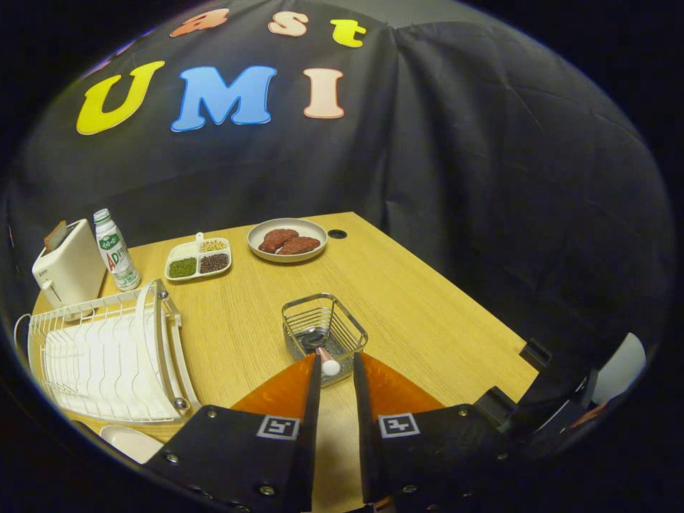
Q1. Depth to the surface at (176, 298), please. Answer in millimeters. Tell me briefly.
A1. Along the camera's viewing axis, the surface at (176, 298) is 360 millimeters out.

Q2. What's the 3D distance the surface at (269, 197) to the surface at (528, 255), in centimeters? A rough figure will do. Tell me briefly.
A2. Going straight from the surface at (269, 197) to the surface at (528, 255) covers 95 centimeters.

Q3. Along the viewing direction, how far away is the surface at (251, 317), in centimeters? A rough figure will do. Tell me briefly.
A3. From the lens, the surface at (251, 317) is about 34 centimeters away.

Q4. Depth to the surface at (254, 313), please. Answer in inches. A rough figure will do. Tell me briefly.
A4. The depth of the surface at (254, 313) is 14 inches.

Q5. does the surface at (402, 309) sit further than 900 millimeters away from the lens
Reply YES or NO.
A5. NO.

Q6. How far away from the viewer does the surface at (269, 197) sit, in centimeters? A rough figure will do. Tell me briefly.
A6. Relative to the camera, the surface at (269, 197) sits at a depth of 79 centimeters.

